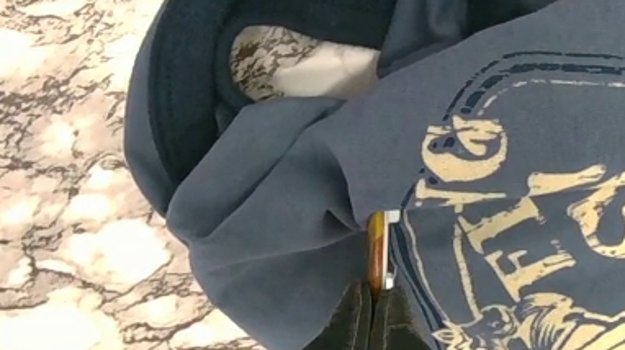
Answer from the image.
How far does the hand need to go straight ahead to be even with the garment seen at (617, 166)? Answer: 1.8cm
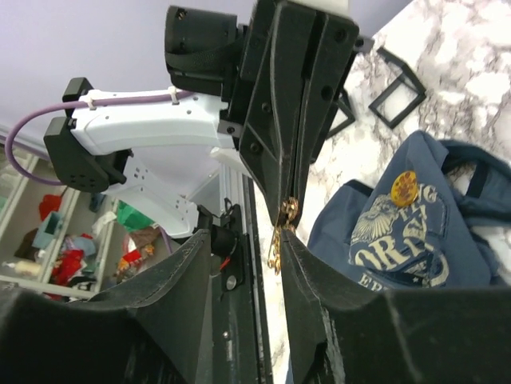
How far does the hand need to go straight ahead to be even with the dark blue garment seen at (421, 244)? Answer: 9.3cm
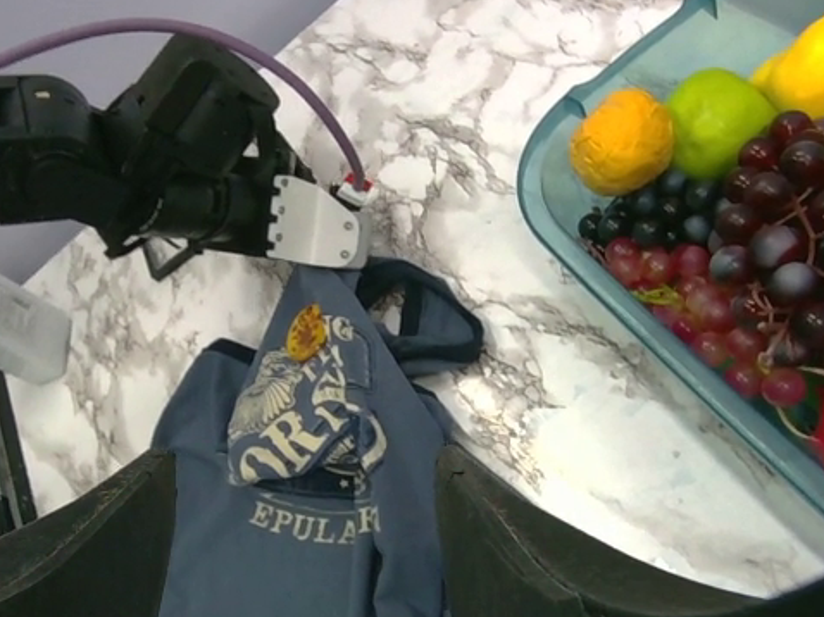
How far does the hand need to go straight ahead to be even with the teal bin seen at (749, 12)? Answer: 35.6cm
